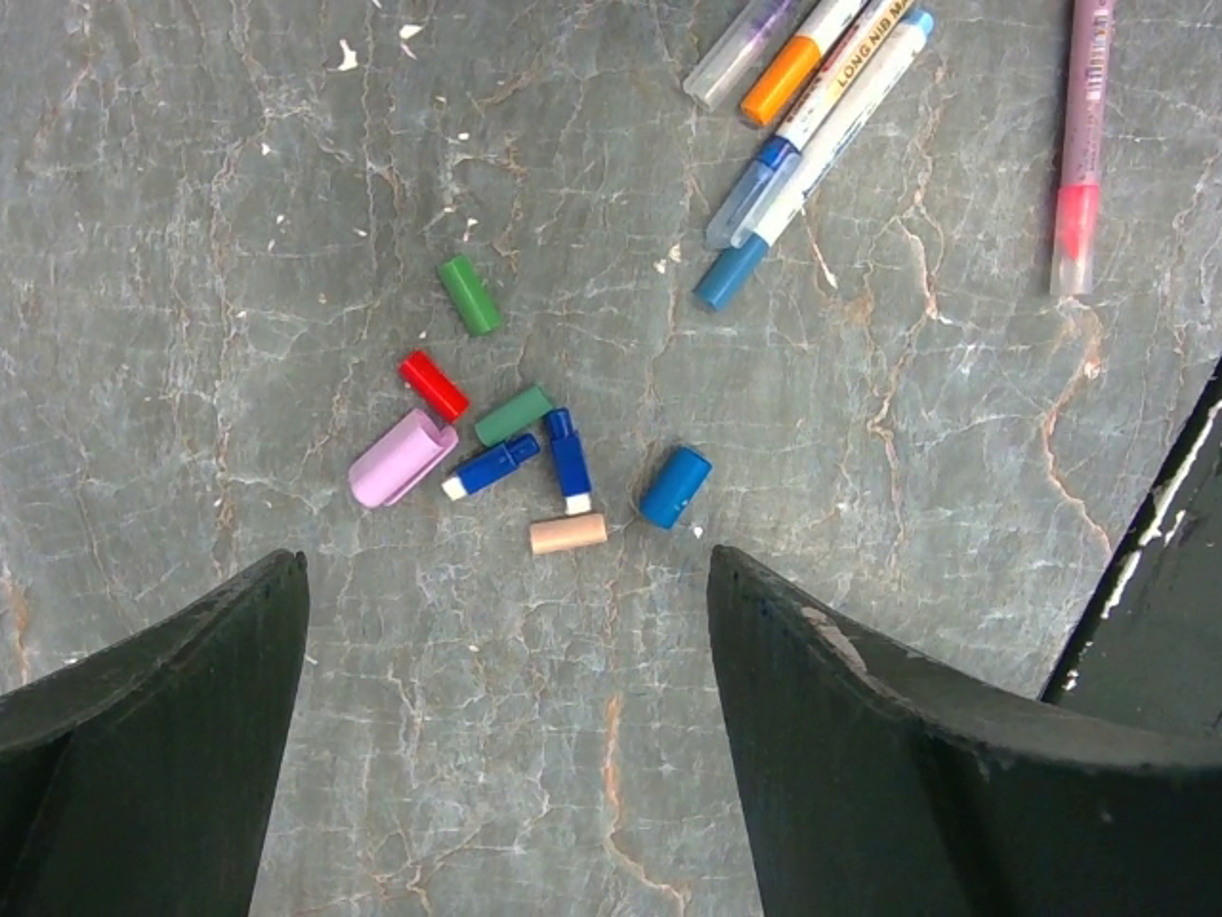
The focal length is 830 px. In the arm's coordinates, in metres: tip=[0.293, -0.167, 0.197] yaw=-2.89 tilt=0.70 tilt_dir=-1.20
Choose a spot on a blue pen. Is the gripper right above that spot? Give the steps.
Blue pen: pixel (510, 453)
Where the gripper would land: (553, 423)
Gap right in the image ~ -0.016 m
Gap up in the image ~ -0.011 m
Image right, in the arm's axes = (cos(yaw), sin(yaw)) = (cos(-2.89), sin(-2.89)) = (-0.969, -0.249)
Image up, in the arm's axes = (-sin(yaw), cos(yaw)) = (0.249, -0.969)
Move = gap right * image right + gap up * image up = -0.016 * (-0.969, -0.249) + (-0.011) * (0.249, -0.969) = (0.013, 0.015) m
Target = tip + move = (0.293, -0.167) + (0.013, 0.015) = (0.306, -0.152) m
Length of the move = sqrt(0.013**2 + 0.015**2) = 0.01985 m
Lined up (within 0.02 m)? 0.01985 < 0.02, so yes
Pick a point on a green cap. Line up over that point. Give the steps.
Green cap: pixel (464, 287)
Where the gripper would land: (553, 423)
Gap right in the image ~ -0.033 m
Gap up in the image ~ 0.052 m
Image right, in the arm's axes = (cos(yaw), sin(yaw)) = (cos(-2.89), sin(-2.89)) = (-0.969, -0.249)
Image up, in the arm's axes = (-sin(yaw), cos(yaw)) = (0.249, -0.969)
Move = gap right * image right + gap up * image up = -0.033 * (-0.969, -0.249) + 0.052 * (0.249, -0.969) = (0.045, -0.042) m
Target = tip + move = (0.293, -0.167) + (0.045, -0.042) = (0.338, -0.209) m
Length of the move = sqrt(0.045**2 + (-0.042)**2) = 0.062 m
Lined up already (within 0.02 m)? 0.062 >= 0.02, so no
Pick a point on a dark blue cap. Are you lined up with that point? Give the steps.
Dark blue cap: pixel (730, 272)
Where the gripper would land: (553, 423)
Gap right in the image ~ 0.066 m
Gap up in the image ~ 0.056 m
Image right, in the arm's axes = (cos(yaw), sin(yaw)) = (cos(-2.89), sin(-2.89)) = (-0.969, -0.249)
Image up, in the arm's axes = (-sin(yaw), cos(yaw)) = (0.249, -0.969)
Move = gap right * image right + gap up * image up = 0.066 * (-0.969, -0.249) + 0.056 * (0.249, -0.969) = (-0.050, -0.071) m
Target = tip + move = (0.293, -0.167) + (-0.050, -0.071) = (0.243, -0.238) m
Length of the move = sqrt((-0.050)**2 + (-0.071)**2) = 0.087 m
Lined up (within 0.02 m)? 0.087 >= 0.02, so no
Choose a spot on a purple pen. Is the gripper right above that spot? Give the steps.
Purple pen: pixel (1089, 81)
Where the gripper would land: (553, 423)
Gap right in the image ~ 0.188 m
Gap up in the image ~ 0.121 m
Image right, in the arm's axes = (cos(yaw), sin(yaw)) = (cos(-2.89), sin(-2.89)) = (-0.969, -0.249)
Image up, in the arm's axes = (-sin(yaw), cos(yaw)) = (0.249, -0.969)
Move = gap right * image right + gap up * image up = 0.188 * (-0.969, -0.249) + 0.121 * (0.249, -0.969) = (-0.152, -0.164) m
Target = tip + move = (0.293, -0.167) + (-0.152, -0.164) = (0.141, -0.331) m
Length of the move = sqrt((-0.152)**2 + (-0.164)**2) = 0.224 m
Lined up (within 0.02 m)? 0.224 >= 0.02, so no
